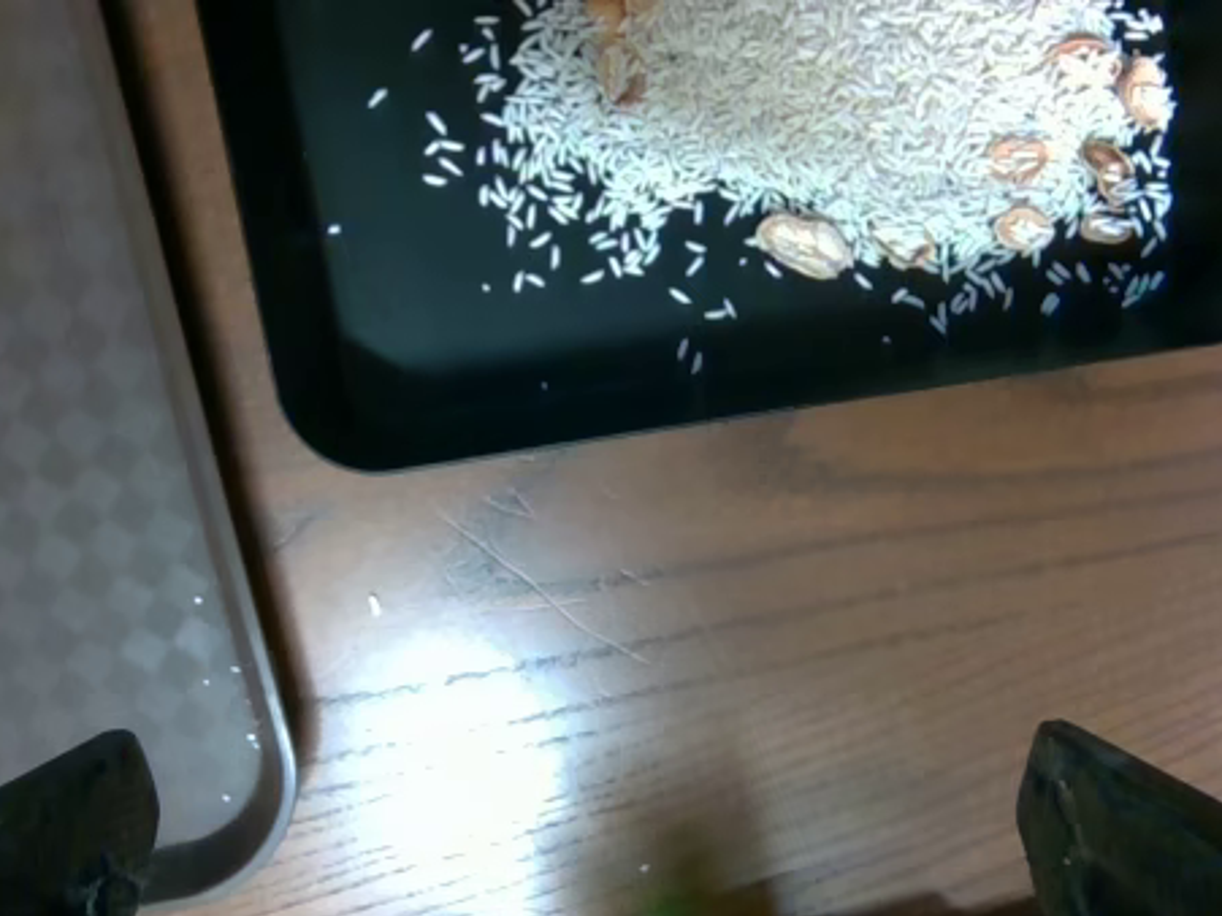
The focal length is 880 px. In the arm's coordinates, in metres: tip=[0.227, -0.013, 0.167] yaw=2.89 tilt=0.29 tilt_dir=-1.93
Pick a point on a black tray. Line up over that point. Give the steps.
Black tray: at (434, 369)
Where the gripper would land: (553, 513)
Gap right in the picture ≈ -0.036 m
Gap up in the picture ≈ 0.044 m
Picture right, in the arm's axes = (cos(yaw), sin(yaw)) = (cos(2.89), sin(2.89)) = (-0.969, 0.249)
Picture up, in the arm's axes = (-sin(yaw), cos(yaw)) = (-0.249, -0.969)
Move = gap right * picture right + gap up * picture up = -0.036 * (-0.969, 0.249) + 0.044 * (-0.249, -0.969) = (0.024, -0.052) m
Goal = tip + move = (0.227, -0.013) + (0.024, -0.052) = (0.251, -0.065) m
Length of the move = sqrt(0.024^2 + (-0.052)^2) = 0.057 m
Lined up before moving (within 0.02 m)? 0.057 >= 0.02, so no
